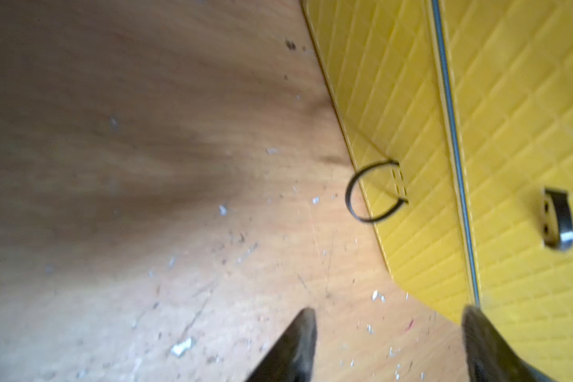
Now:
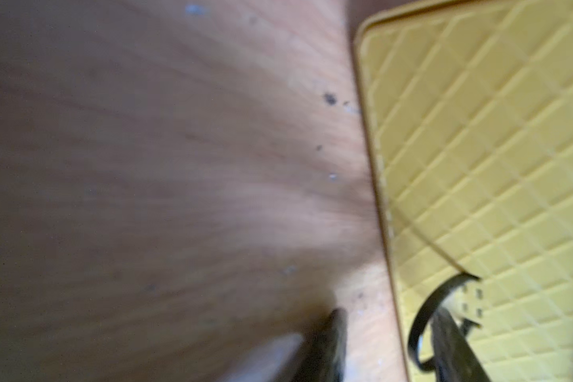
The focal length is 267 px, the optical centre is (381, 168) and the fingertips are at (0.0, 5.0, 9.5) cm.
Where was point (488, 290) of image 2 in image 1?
[404, 172]
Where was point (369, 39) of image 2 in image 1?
[308, 2]
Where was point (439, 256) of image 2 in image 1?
[376, 151]
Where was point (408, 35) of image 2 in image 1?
out of view
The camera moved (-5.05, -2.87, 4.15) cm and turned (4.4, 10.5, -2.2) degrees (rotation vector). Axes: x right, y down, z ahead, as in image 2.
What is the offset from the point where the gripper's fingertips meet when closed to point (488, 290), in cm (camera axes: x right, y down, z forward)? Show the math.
Match in image 1: (404, 172)
Lens distortion: small
Without the rotation = (404, 172) rotated by (-4.4, -10.5, 2.2) degrees = (354, 193)
Parallax in x = 354 - 488 = -134 px
Pixels from centre = 354 - 381 = -27 px
Depth = (focal length * move right - pixels from centre * move ahead) / parallax = (267 * (-5.05) - (-27) * 4.15) / (-134) = (-1348.35 - (-112.05)) / (-134) = -1236.3 / (-134) = 9.2 cm
Right of the camera ≈ 3.7 cm
Down from the camera ≈ 4.0 cm
From the fingertips = (right, down, depth) - fingertips = (3.7, 4.0, 9.2) - (0.0, 5.0, 9.5) = (3.7, -1.0, -0.3) cm
Between the fingers? maybe
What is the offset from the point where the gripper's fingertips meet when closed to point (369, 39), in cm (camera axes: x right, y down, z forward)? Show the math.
Match in image 1: (308, 2)
Lens distortion: small
Without the rotation = (308, 2) rotated by (-4.4, -10.5, 2.2) degrees = (263, 16)
Parallax in x = 263 - 369 = -106 px
Pixels from centre = 263 - 381 = -118 px
Depth = (focal length * move right - pixels from centre * move ahead) / parallax = (267 * (-5.05) - (-118) * 4.15) / (-106) = (-1348.35 - (-489.7)) / (-106) = -858.65 / (-106) = 8.1 cm
Right of the camera ≈ -0.4 cm
Down from the camera ≈ -3.7 cm
From the fingertips = (right, down, depth) - fingertips = (-0.4, -3.7, 8.1) - (0.0, 5.0, 9.5) = (-0.4, -8.7, -1.4) cm
Between the fingers? no
